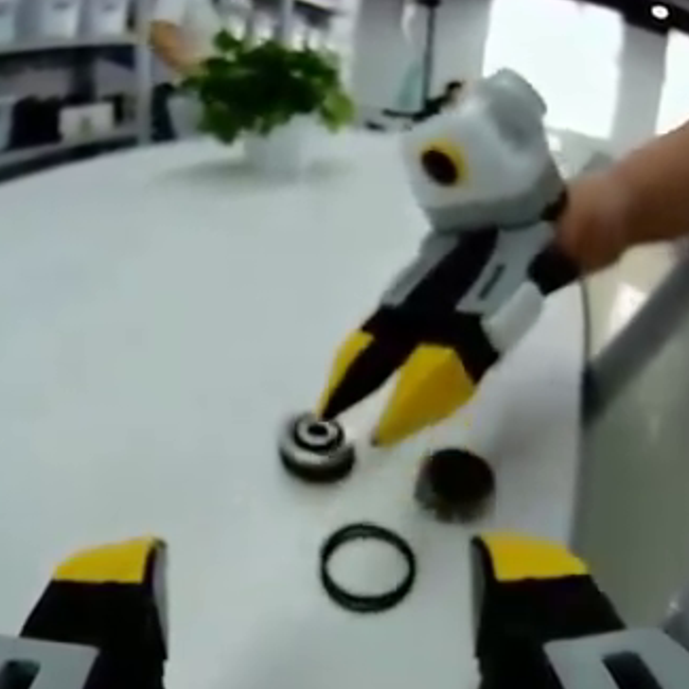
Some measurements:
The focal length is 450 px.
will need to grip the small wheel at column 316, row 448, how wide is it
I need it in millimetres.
39
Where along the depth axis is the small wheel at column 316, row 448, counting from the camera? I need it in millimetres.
232
